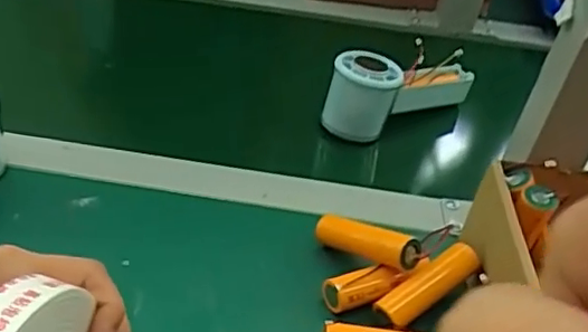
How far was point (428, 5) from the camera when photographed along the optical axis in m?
0.868

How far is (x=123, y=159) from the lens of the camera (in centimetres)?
51.6

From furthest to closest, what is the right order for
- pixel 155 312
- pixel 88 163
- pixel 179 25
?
pixel 179 25 → pixel 88 163 → pixel 155 312

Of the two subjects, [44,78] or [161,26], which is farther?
[44,78]

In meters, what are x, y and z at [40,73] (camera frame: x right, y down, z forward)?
(-0.372, -0.137, 0.943)

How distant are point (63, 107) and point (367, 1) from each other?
1.615 feet

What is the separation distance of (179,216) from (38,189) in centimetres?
10.6

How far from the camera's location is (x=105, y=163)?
1.664 feet

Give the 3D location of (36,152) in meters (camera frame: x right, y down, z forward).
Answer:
(-0.207, -0.011, 0.510)

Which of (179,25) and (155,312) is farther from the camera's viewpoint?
(179,25)

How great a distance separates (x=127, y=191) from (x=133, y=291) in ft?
0.351

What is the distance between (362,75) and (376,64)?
0.014 m

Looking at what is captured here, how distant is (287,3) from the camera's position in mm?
797

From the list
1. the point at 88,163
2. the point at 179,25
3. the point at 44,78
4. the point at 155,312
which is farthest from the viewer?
the point at 44,78

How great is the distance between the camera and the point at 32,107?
1.013 meters

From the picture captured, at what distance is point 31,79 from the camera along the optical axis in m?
0.950

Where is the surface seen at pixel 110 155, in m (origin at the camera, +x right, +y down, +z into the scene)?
(-0.146, -0.008, 0.512)

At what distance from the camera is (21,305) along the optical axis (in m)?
0.230

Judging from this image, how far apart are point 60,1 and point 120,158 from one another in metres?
0.400

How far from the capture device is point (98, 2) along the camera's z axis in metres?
0.811

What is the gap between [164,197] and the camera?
48.5cm

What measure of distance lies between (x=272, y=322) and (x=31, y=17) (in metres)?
0.631

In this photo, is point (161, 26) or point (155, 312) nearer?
point (155, 312)
